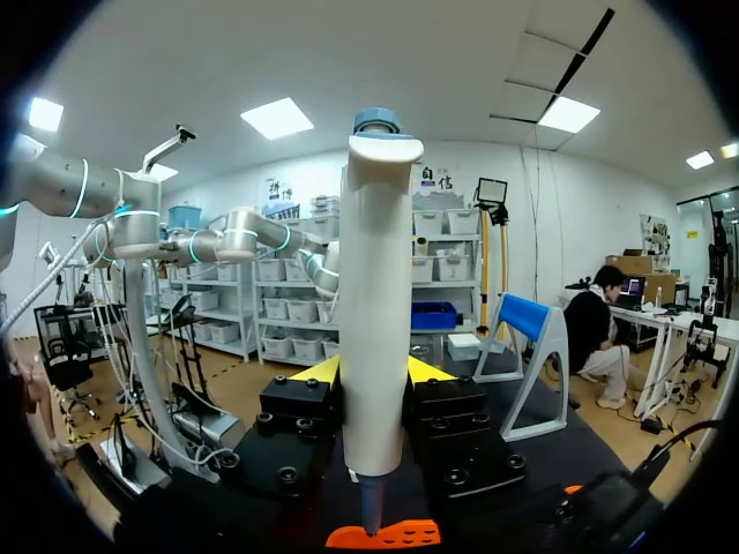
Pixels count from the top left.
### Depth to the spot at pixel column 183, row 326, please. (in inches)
49.4 in from the camera.

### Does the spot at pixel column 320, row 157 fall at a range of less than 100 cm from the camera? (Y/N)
N

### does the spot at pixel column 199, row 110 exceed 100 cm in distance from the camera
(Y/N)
Y

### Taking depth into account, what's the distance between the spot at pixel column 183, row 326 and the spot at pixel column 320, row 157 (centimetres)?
253.1 cm

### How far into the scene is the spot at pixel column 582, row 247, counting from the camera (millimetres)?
It's 2303 mm away.

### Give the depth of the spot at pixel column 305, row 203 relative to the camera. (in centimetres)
I'd say 290.2 cm.

